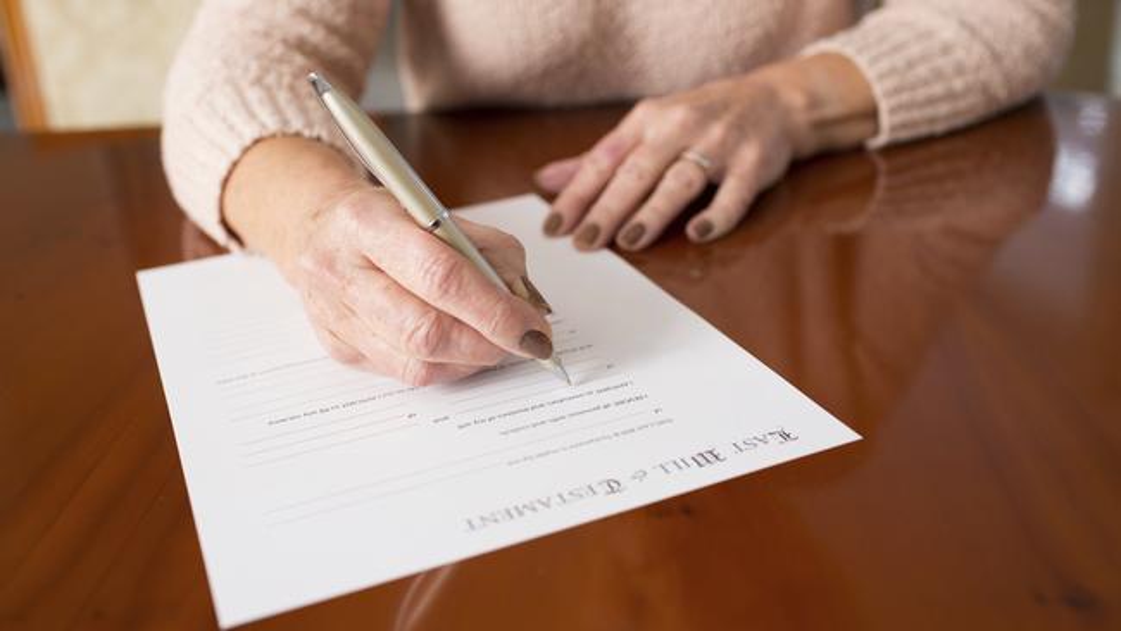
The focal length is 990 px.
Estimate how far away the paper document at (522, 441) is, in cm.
43.4
